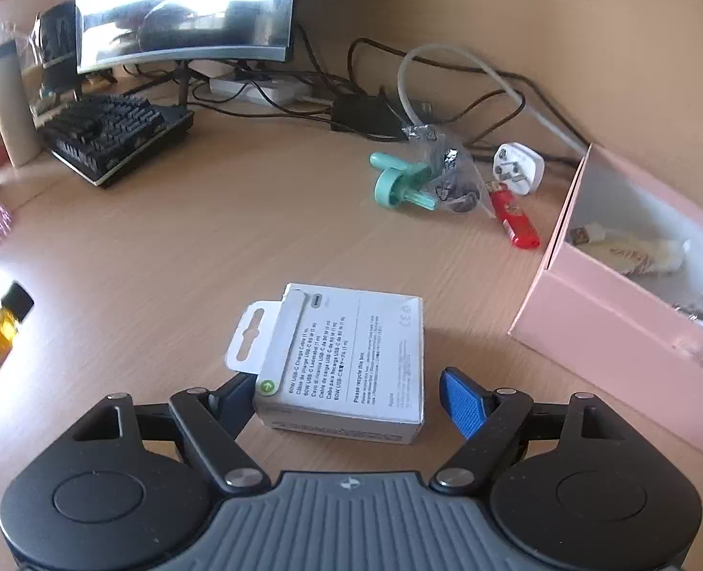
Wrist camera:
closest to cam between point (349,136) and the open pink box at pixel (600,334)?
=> the open pink box at pixel (600,334)
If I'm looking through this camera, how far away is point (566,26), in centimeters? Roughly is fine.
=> 24 centimeters
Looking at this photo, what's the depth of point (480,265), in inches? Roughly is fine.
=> 9 inches
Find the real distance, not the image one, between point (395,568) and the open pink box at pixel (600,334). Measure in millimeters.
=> 159 millimeters
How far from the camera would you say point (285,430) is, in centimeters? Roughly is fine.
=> 15 centimeters
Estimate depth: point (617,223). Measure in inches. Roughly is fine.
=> 10 inches
